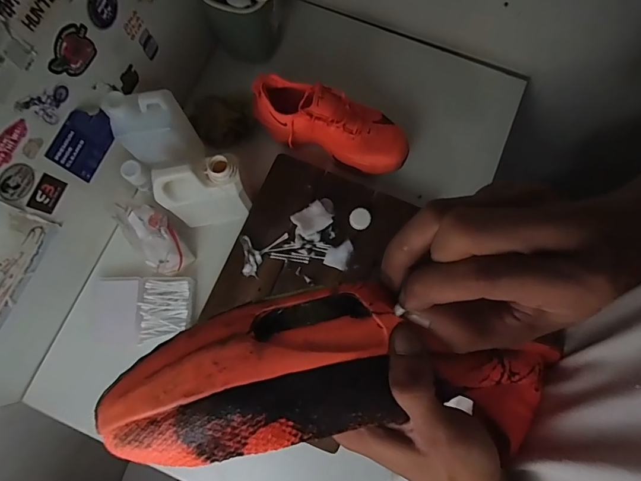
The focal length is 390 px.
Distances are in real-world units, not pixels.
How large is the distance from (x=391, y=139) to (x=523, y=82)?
31.8 centimetres

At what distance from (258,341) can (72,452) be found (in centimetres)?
101.1

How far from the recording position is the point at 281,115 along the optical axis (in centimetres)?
65.3

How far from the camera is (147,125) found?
553mm

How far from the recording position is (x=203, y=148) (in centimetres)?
73.1

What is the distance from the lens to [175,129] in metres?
0.580

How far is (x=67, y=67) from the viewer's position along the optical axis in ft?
1.595

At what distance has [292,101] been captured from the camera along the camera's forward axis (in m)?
0.735

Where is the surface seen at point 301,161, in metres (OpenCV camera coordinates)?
(-0.033, -0.141, 0.701)

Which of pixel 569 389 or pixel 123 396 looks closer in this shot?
pixel 123 396

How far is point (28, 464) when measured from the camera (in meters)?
0.833

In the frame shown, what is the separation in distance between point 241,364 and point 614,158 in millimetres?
1050

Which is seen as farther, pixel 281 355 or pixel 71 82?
pixel 71 82

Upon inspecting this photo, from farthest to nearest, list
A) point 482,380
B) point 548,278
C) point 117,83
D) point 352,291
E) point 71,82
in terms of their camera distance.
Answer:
1. point 117,83
2. point 71,82
3. point 482,380
4. point 352,291
5. point 548,278

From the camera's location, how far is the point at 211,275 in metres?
0.676

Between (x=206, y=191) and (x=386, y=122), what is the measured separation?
1.101ft

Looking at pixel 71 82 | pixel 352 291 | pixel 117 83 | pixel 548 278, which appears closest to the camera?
pixel 548 278

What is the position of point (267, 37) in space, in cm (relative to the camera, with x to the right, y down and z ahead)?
(-9.7, -37.0, 71.8)

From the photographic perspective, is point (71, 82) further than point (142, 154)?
No

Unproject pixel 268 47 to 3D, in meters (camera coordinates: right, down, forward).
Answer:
(-0.097, -0.361, 0.739)

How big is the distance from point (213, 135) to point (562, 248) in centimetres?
67.7

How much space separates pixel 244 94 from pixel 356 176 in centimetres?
28.2

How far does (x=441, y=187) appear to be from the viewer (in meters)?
0.733
